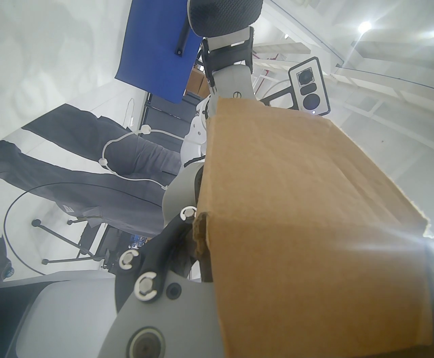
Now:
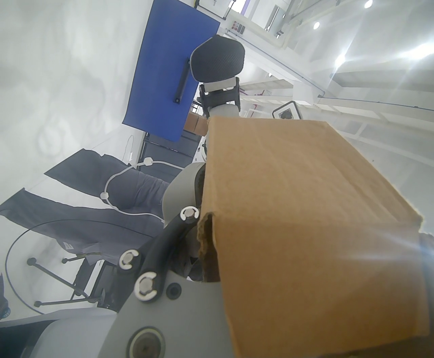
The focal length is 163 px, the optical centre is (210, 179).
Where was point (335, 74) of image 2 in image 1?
[357, 42]
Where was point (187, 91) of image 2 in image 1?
[191, 41]
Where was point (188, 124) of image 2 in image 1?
[190, 84]
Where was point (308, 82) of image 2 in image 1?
[328, 48]
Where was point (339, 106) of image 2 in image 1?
[357, 79]
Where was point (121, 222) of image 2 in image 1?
[120, 188]
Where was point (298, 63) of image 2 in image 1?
[319, 25]
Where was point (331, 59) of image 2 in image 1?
[356, 24]
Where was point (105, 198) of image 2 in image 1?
[105, 164]
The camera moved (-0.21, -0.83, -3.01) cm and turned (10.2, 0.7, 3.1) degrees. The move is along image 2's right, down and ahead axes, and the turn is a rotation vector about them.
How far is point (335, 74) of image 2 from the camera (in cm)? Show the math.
Same point in image 1: (357, 42)
Lens distortion: too large to triangulate
Depth by eye ≈ 453.8 cm
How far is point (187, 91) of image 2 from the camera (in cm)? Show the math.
Same point in image 1: (191, 41)
Lens distortion: too large to triangulate
Depth by eye ≈ 53.5 cm
